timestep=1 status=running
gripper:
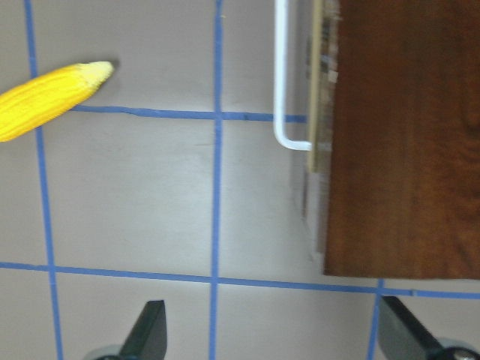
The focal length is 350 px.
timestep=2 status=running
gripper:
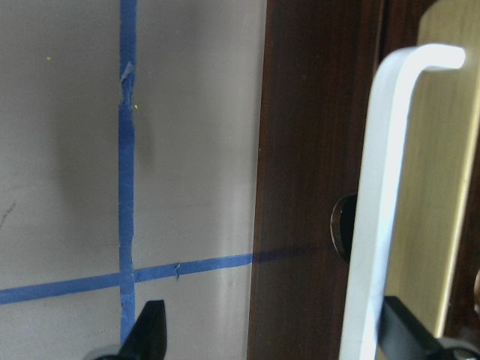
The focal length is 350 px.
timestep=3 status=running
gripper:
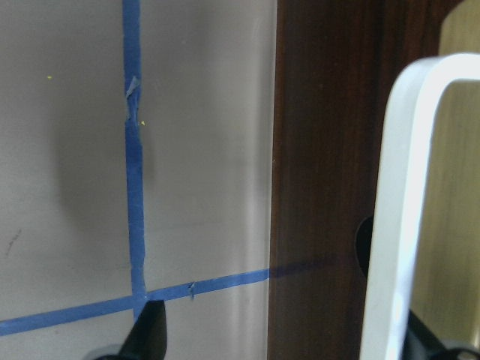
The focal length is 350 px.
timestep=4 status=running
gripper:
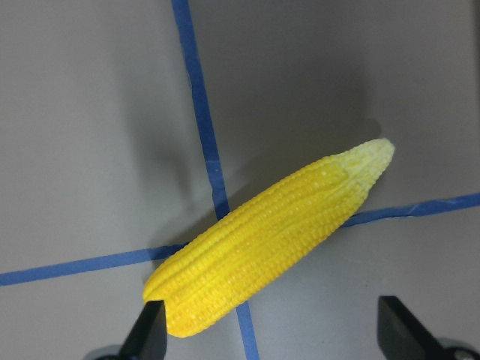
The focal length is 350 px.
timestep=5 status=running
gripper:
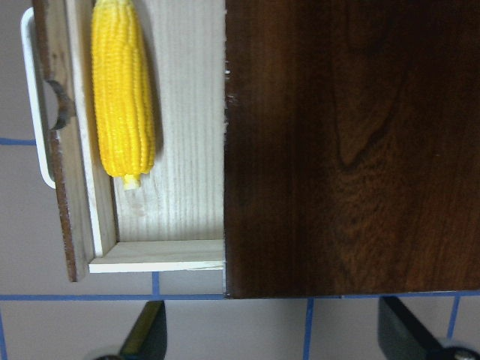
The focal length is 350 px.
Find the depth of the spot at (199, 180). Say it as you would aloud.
three hundred seventy-seven millimetres
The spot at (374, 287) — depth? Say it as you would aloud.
three hundred three millimetres
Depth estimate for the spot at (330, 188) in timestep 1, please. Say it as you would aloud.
two hundred sixty-nine millimetres
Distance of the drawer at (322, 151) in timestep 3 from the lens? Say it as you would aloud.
two hundred sixteen millimetres
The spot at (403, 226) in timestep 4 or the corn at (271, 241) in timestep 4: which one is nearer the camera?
the corn at (271, 241) in timestep 4
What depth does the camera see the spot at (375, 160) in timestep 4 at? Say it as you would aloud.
two hundred thirteen millimetres
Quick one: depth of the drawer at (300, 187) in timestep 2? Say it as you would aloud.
two hundred thirty-six millimetres
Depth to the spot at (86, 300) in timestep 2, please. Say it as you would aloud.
two hundred fifty-three millimetres
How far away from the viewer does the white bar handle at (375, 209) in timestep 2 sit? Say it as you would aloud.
one hundred thirty-five millimetres
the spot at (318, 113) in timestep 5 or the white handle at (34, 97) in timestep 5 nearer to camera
the spot at (318, 113) in timestep 5
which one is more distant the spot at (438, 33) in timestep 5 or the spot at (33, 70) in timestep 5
the spot at (33, 70) in timestep 5
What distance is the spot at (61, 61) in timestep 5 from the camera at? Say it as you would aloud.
two hundred seventy-seven millimetres
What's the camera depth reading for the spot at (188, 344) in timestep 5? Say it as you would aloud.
five hundred seventy-eight millimetres
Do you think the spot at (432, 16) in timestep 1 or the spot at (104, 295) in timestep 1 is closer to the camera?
the spot at (432, 16) in timestep 1
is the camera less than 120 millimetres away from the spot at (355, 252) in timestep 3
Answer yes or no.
no
